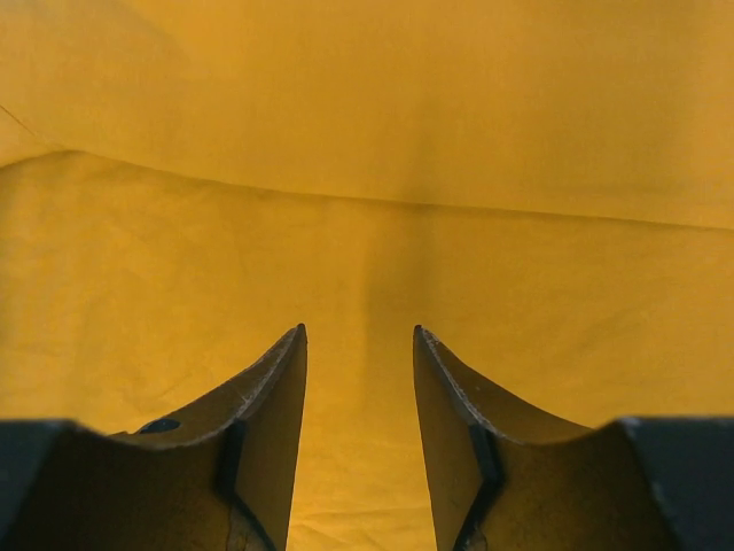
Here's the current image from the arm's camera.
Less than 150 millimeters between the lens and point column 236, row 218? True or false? false
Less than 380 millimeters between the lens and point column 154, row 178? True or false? true
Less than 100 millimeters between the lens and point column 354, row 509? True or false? false
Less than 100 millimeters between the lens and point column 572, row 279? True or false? false
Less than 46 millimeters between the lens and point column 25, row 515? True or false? true
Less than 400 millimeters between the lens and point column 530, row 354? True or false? true
